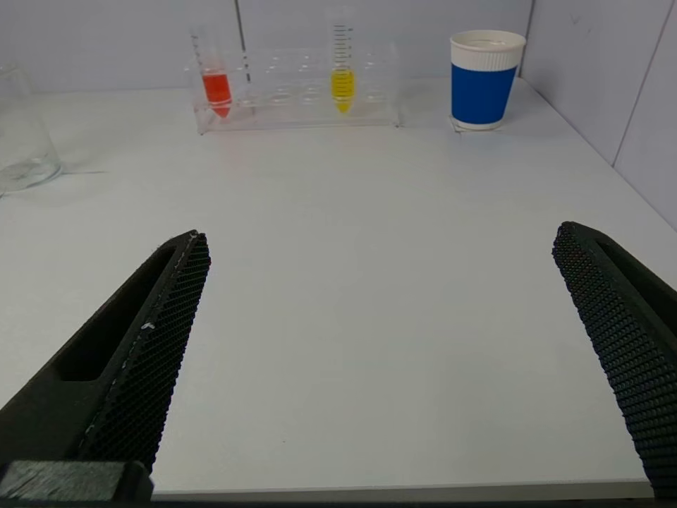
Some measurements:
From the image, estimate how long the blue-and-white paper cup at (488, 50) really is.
My estimate is 0.11m.
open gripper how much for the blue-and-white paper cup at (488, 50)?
Just about 0.06m.
